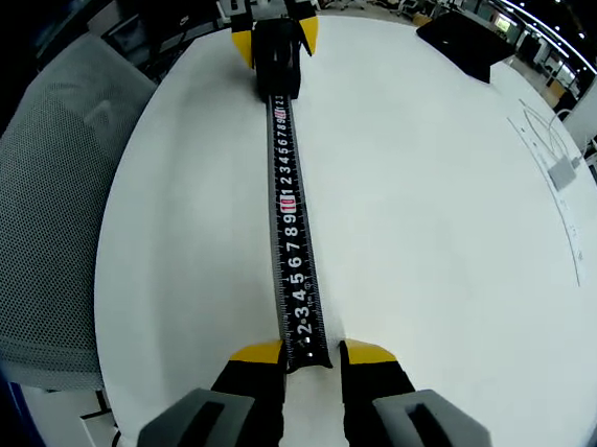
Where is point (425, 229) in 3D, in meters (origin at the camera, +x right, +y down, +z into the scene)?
(0.096, 0.003, 0.150)

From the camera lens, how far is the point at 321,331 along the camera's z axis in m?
0.112

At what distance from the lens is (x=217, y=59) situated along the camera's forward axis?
0.935 ft

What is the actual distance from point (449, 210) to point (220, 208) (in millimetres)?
187

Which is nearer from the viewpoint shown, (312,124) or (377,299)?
(377,299)

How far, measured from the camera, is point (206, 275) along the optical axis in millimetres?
144

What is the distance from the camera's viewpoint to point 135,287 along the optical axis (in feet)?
0.463

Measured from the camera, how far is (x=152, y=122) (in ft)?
0.735

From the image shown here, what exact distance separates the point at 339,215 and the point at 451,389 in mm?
162

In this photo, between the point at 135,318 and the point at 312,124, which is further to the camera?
the point at 312,124

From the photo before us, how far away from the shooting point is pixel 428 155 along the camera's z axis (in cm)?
17.8

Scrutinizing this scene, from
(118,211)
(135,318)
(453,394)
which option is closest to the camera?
(453,394)

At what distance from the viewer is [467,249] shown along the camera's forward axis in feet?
0.463

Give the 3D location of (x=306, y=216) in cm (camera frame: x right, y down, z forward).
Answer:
(0.6, -0.5, 14.9)

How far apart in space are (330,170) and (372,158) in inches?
1.58

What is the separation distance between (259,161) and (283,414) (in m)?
0.192

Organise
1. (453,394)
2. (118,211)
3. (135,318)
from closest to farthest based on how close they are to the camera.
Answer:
(453,394) < (135,318) < (118,211)

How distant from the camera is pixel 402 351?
0.117 meters

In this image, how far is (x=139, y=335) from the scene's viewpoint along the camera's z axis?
4.93 inches

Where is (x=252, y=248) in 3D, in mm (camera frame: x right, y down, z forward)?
(-32, 17, 150)

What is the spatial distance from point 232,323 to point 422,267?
137mm

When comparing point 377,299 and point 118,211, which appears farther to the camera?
point 118,211
